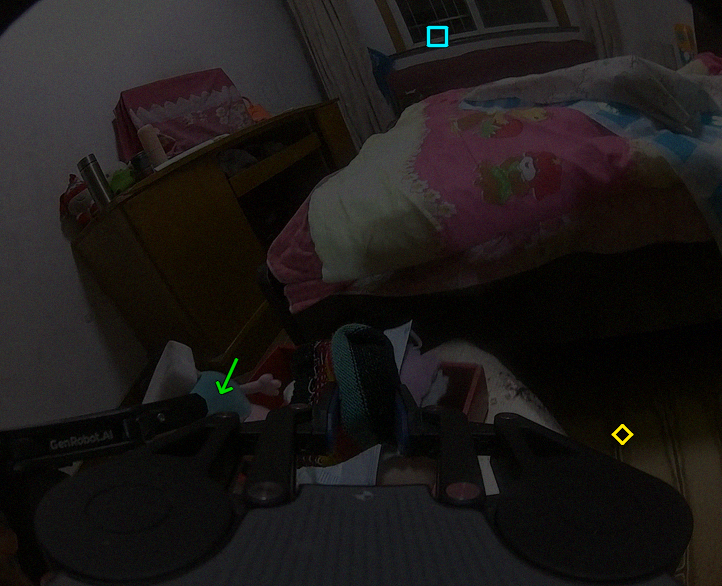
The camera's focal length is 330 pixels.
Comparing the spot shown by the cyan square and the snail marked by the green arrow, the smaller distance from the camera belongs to the snail marked by the green arrow.
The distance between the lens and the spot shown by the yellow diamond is 44 cm.
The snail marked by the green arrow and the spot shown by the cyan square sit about 308 cm from each other.
